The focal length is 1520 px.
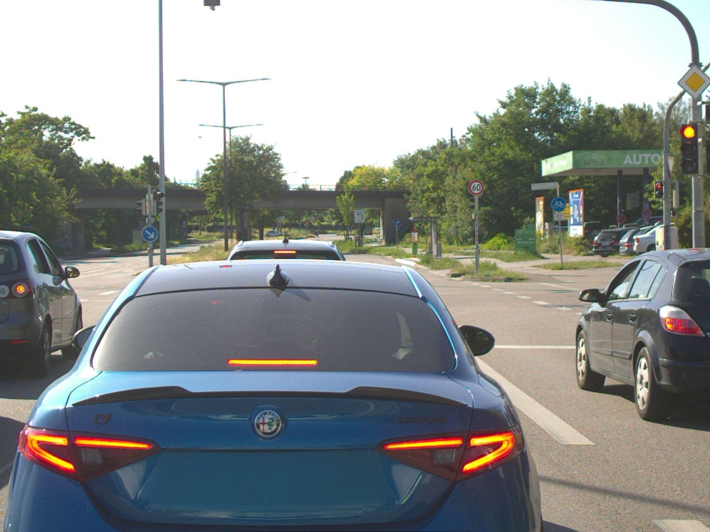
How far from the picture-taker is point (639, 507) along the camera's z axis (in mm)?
8813

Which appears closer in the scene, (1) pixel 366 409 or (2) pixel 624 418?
(1) pixel 366 409

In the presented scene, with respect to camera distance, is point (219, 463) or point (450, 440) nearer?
point (219, 463)

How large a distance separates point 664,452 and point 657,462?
609mm

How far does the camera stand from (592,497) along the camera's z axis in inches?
356

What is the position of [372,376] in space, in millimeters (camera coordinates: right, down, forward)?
(57, 349, 4840)

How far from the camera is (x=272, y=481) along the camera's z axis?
14.9 ft

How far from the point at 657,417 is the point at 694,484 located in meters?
2.99

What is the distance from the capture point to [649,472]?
10.1 m

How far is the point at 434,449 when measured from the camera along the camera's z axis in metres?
4.62

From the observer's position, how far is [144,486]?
4.63 meters

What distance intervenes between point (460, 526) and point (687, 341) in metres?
7.95

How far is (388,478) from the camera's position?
4.65 m

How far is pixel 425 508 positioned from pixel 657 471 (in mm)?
5788

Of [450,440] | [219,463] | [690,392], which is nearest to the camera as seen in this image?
[219,463]

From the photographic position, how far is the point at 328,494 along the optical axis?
4.55 meters

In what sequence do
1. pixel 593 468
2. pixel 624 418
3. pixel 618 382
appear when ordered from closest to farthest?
pixel 593 468, pixel 624 418, pixel 618 382

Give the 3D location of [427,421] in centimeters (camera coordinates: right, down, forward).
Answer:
(22, 47, 461)

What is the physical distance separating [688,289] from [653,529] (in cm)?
457

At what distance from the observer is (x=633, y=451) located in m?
11.0

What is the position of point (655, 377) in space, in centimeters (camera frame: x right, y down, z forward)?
(250, 93, 1270)

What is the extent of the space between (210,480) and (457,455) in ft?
2.49
